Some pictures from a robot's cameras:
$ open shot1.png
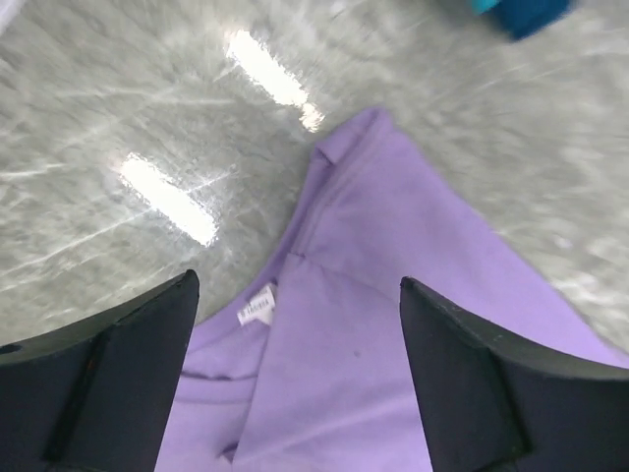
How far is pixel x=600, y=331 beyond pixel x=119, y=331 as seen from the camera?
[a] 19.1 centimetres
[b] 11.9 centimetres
a
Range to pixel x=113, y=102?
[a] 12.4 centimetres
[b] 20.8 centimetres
b
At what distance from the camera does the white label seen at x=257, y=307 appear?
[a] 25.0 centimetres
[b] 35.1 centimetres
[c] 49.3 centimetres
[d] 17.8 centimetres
a
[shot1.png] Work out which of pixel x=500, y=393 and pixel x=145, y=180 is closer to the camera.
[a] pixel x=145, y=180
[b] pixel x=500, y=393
b
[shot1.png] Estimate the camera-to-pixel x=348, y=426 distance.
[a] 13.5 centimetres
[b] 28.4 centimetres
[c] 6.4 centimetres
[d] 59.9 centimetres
b
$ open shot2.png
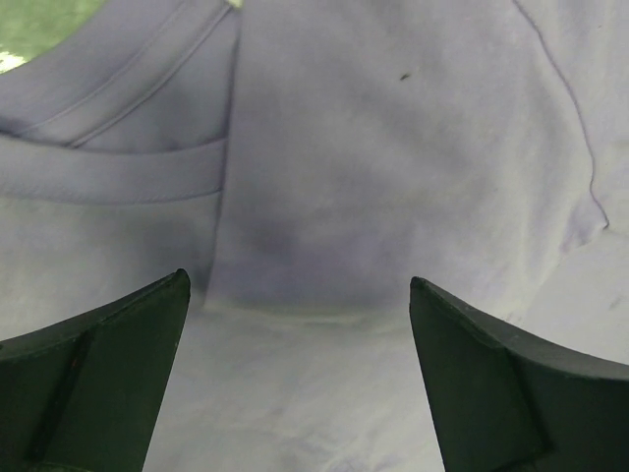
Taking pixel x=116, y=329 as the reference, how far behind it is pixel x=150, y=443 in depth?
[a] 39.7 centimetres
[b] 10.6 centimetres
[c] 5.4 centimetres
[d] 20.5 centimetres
b
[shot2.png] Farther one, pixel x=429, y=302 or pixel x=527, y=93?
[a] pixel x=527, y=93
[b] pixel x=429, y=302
a
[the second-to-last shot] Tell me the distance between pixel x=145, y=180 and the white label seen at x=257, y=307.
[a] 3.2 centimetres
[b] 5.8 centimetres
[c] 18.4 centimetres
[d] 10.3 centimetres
d
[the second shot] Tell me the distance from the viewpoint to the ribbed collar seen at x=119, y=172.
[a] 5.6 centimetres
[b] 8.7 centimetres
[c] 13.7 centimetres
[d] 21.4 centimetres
c
